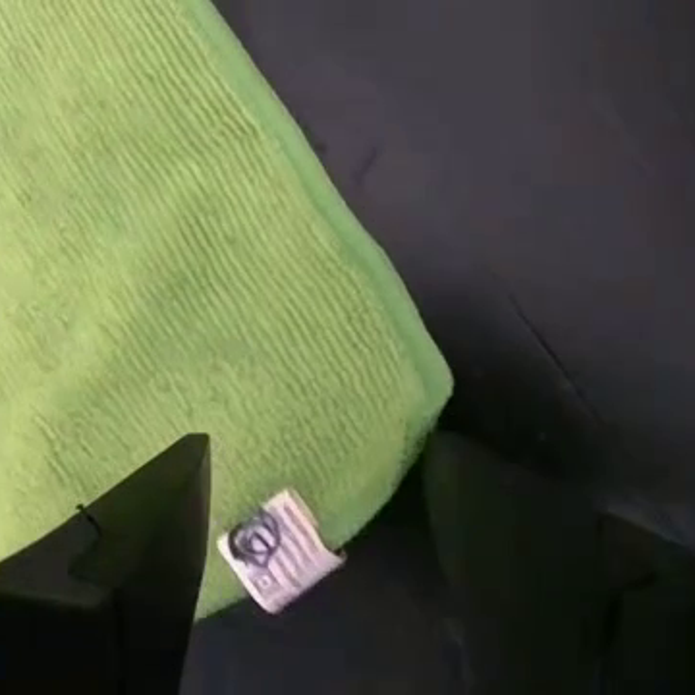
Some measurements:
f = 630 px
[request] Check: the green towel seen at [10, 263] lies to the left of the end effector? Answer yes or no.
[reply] Yes.
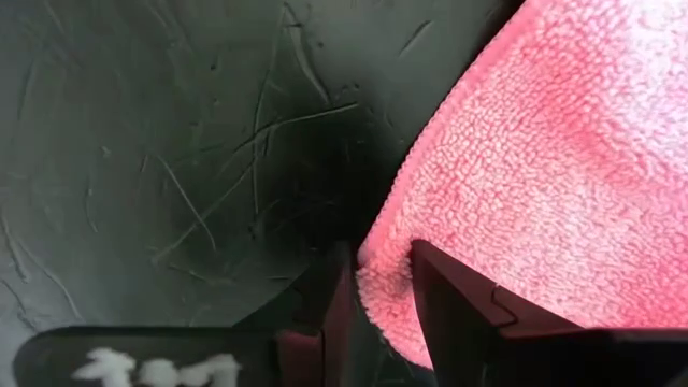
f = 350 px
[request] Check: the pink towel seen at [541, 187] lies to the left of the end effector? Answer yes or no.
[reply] No.
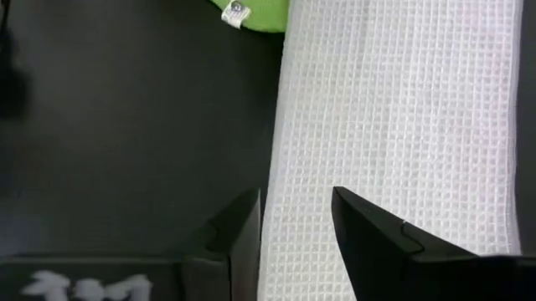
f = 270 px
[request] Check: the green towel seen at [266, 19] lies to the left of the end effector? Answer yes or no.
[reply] Yes.
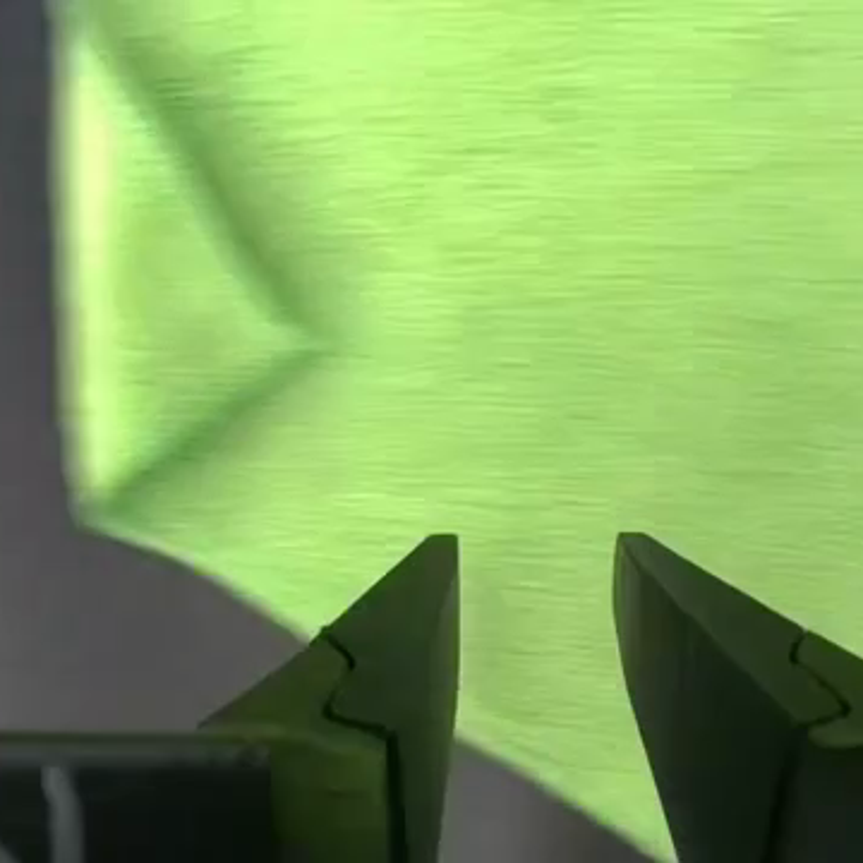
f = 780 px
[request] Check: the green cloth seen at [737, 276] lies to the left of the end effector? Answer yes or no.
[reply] No.
